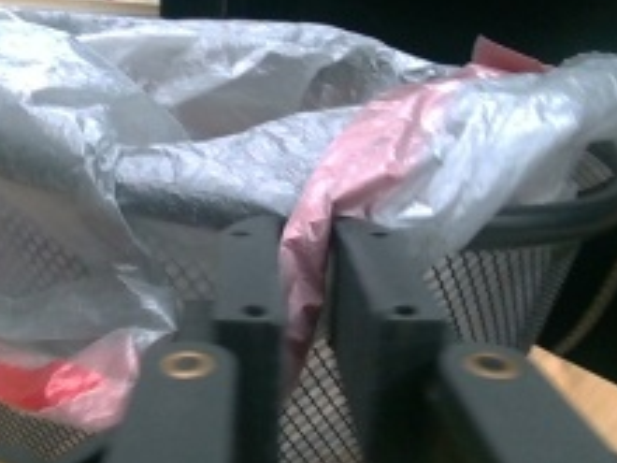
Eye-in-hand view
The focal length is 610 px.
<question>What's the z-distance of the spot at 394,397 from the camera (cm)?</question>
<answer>Measured from the camera, the spot at 394,397 is 8.1 centimetres away.</answer>
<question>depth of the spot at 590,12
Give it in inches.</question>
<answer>The spot at 590,12 appears at a camera distance of 45.2 inches.</answer>
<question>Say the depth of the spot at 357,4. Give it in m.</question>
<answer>From the lens, the spot at 357,4 is about 1.459 metres away.</answer>
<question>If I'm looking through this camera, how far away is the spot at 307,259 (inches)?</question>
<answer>Seen from the camera, the spot at 307,259 lies at a depth of 4.4 inches.</answer>
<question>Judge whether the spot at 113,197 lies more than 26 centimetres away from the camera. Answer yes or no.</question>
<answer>no</answer>
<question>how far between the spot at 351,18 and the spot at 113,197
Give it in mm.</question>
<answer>Going straight from the spot at 351,18 to the spot at 113,197 covers 1440 millimetres.</answer>
